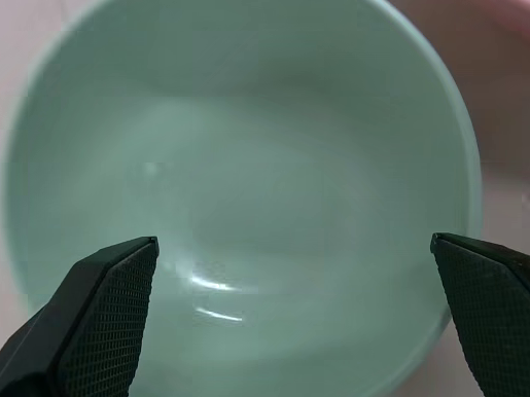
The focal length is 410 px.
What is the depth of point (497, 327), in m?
0.075
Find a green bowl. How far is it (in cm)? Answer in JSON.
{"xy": [239, 202], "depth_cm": 16.0}
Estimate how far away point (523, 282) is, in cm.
7.0
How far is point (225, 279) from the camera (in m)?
0.161
